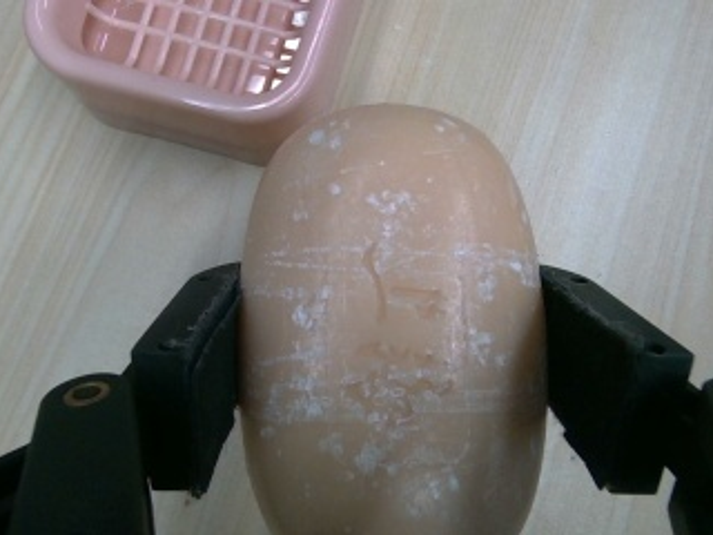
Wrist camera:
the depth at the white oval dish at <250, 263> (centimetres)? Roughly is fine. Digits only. No white oval dish in view.
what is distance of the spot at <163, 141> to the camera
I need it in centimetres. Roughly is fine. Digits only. 16
